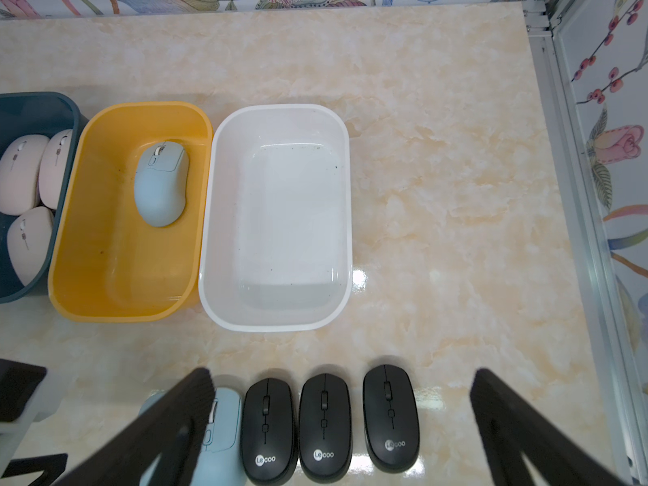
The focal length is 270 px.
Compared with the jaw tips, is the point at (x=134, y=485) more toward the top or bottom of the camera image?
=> bottom
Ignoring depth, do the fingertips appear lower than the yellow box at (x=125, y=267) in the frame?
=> yes
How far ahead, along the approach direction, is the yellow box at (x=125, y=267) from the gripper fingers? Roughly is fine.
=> 9 inches
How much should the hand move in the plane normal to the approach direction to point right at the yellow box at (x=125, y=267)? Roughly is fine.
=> left by 11 inches and down by 4 inches
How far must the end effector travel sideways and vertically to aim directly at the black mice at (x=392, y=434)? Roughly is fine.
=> right by 2 inches and down by 8 inches
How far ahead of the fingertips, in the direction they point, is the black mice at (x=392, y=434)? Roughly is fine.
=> 4 inches
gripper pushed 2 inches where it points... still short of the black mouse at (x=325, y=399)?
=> yes
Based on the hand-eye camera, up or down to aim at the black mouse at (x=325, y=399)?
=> down
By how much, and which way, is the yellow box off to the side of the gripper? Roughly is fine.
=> left by 11 inches
